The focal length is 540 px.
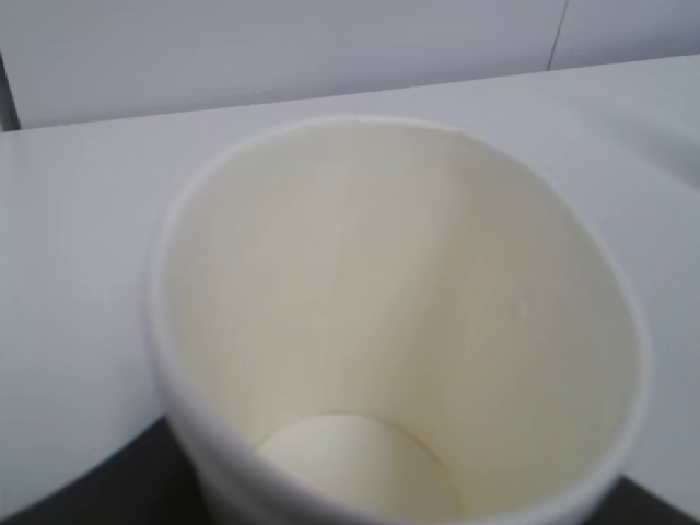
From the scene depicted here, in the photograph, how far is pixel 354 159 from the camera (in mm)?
107

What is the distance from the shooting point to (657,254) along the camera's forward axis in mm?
228

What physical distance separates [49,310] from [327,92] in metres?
0.240

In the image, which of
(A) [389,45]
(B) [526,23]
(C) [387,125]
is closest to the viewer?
(C) [387,125]

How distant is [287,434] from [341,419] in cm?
1.5

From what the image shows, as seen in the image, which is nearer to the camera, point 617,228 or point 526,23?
point 617,228

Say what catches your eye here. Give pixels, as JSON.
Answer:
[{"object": "cup", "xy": [394, 327]}]

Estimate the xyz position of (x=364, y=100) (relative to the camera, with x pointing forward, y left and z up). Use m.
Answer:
(0.348, -0.009, 0.093)

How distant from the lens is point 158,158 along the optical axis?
260 mm

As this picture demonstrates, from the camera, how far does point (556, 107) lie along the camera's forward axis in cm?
36.3

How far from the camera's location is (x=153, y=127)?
0.948 feet

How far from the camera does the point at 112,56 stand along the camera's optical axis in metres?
0.286

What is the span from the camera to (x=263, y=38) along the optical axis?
1.049 feet

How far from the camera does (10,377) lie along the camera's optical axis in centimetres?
14.9

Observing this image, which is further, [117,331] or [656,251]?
[656,251]

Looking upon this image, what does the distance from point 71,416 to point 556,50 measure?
0.434 metres

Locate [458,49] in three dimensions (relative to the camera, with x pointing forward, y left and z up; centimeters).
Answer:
(39.5, -7.9, 14.2)

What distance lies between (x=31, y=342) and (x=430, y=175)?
129 mm
